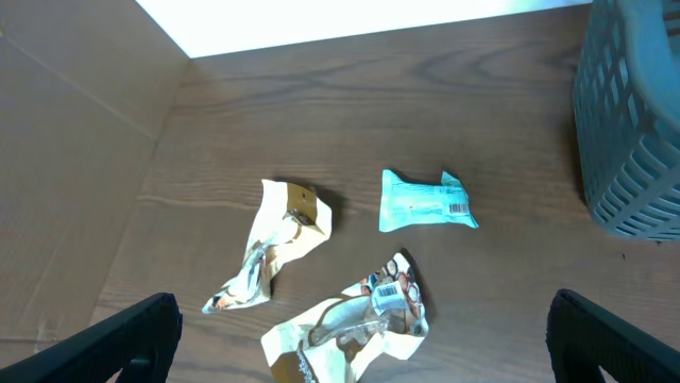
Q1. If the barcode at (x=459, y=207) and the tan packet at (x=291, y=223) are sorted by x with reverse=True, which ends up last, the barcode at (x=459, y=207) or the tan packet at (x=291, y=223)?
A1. The tan packet

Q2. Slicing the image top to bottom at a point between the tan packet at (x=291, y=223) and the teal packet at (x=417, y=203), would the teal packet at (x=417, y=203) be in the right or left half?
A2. Right

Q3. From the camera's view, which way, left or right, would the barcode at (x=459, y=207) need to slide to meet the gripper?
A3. Left

